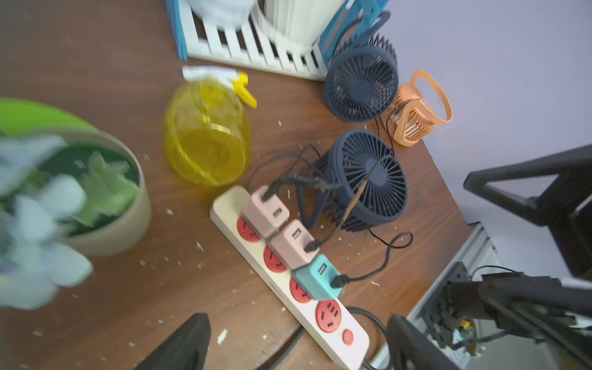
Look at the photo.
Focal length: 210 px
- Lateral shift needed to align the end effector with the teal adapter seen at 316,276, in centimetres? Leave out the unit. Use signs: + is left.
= -2.1
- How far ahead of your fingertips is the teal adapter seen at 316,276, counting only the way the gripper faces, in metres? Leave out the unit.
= 0.094
